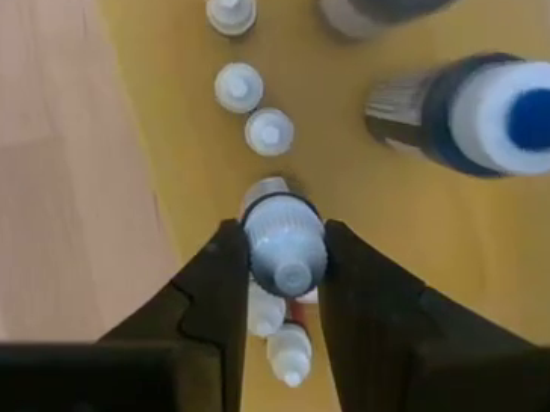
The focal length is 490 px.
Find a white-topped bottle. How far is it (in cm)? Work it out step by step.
Position in the image: (287, 343)
Endpoints: (289, 323), (289, 385)
Size in the image = 385 - 323 = 62 px
Physical size ~ 2.4 cm
Depth = focal length * physical size / size in the image = 490 * 2.4 / 62 = 19.0 cm
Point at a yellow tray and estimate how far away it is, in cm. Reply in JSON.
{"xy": [490, 237], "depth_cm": 22.3}
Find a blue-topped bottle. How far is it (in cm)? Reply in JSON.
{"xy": [496, 113], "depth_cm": 11.7}
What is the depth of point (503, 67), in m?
0.122
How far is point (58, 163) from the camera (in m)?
0.222
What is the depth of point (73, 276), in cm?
22.9
